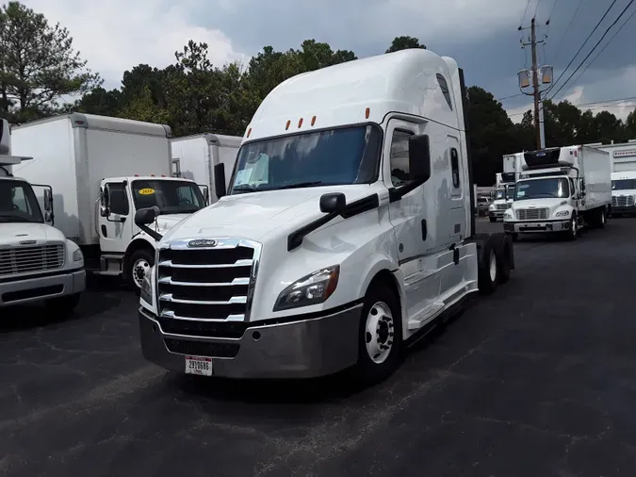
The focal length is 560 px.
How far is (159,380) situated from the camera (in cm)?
574

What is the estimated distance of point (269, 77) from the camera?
32.0 meters

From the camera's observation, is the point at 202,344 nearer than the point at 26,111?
Yes

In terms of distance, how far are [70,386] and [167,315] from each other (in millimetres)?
1687

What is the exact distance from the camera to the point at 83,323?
8.77 meters

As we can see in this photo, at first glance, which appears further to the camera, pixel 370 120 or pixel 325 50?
pixel 325 50

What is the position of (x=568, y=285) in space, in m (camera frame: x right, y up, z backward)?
(4.58, -0.85, -10.29)

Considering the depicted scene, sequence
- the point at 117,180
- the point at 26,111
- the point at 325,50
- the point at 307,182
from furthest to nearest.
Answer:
the point at 325,50
the point at 26,111
the point at 117,180
the point at 307,182

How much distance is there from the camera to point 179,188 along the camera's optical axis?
1188 cm

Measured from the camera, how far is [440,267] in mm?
6852

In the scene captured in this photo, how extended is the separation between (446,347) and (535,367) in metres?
1.12

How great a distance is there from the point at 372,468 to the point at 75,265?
6927mm

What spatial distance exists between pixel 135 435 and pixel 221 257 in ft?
5.06

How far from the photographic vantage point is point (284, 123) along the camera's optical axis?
6.38 meters

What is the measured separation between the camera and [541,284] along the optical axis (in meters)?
10.5

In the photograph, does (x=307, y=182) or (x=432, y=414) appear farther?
(x=307, y=182)

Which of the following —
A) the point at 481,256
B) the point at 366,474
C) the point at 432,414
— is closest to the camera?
the point at 366,474

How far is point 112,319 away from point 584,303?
7.37 meters

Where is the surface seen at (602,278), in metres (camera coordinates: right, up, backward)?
(5.47, -0.77, -10.82)

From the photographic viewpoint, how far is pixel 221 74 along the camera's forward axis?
1074 inches

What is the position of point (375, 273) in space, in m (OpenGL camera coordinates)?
(0.51, -0.31, -4.98)

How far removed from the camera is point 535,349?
6.26 m

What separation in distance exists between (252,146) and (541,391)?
13.0ft
